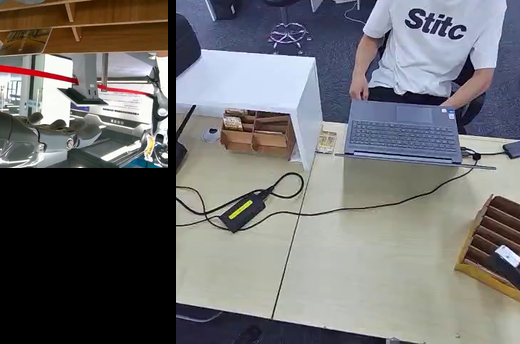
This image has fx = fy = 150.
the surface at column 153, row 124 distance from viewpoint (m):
1.8
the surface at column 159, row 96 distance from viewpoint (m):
1.7
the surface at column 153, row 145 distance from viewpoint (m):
1.9
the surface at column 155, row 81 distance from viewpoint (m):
1.7
